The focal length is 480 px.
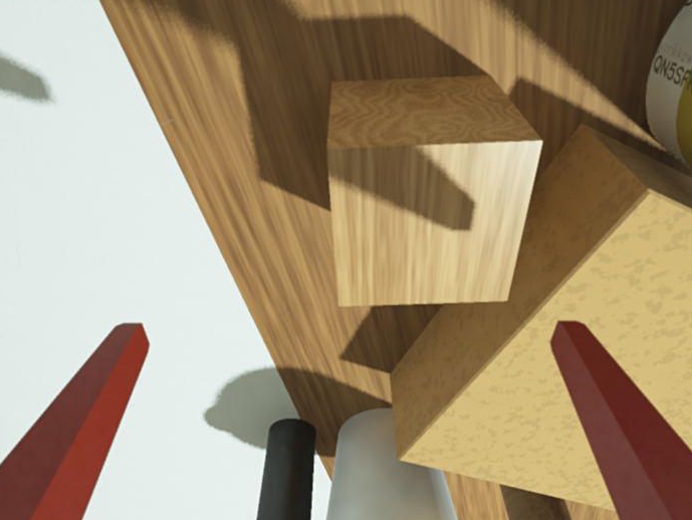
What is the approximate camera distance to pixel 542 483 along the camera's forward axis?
0.202 metres

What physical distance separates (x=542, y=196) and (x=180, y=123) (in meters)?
0.119

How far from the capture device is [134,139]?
0.155 metres

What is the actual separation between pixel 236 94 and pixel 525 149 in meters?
0.087

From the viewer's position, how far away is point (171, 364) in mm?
222

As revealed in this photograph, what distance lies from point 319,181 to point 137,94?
0.062 meters

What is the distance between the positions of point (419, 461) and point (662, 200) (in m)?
0.130

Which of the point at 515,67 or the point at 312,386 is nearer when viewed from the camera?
the point at 515,67

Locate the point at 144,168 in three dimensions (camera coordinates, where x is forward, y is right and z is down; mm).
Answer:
(161, -68, -31)

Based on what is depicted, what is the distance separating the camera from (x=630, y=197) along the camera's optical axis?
4.75 inches

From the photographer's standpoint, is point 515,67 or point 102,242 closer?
point 515,67

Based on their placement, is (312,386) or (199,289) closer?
(199,289)

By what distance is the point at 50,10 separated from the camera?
0.434 ft

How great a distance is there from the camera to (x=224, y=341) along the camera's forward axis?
213 mm

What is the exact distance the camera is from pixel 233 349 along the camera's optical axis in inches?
8.50

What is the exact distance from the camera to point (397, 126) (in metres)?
0.114

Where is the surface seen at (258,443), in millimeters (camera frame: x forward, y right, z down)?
(262, -48, 101)
